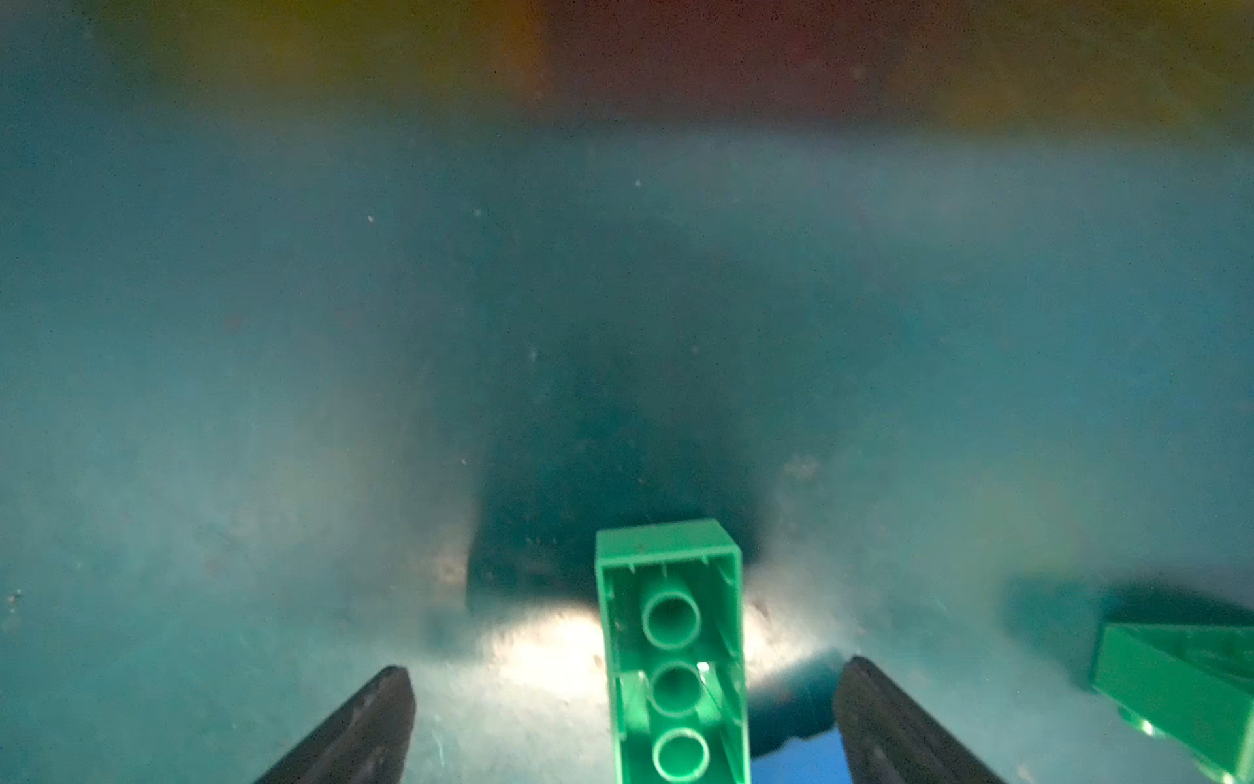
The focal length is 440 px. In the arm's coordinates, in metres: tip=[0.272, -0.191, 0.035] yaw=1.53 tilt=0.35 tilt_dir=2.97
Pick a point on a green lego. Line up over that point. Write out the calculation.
Green lego: at (668, 570)
Where the gripper would land: (616, 644)
Offset right in the picture: about 0.012 m
Offset up in the picture: about 0.015 m
Picture right, in the arm's axes = (cos(yaw), sin(yaw)) = (cos(1.53), sin(1.53)) = (0.041, 0.999)
Picture up, in the arm's axes = (-sin(yaw), cos(yaw)) = (-0.999, 0.041)
Move = offset right * picture right + offset up * picture up = 0.012 * (0.041, 0.999) + 0.015 * (-0.999, 0.041) = (-0.014, 0.013) m
Target = tip + move = (0.272, -0.191) + (-0.014, 0.013) = (0.258, -0.178) m
Length of the move = sqrt((-0.014)^2 + 0.013^2) = 0.019 m
Lined up before moving (within 0.02 m)? 0.019 < 0.02, so yes
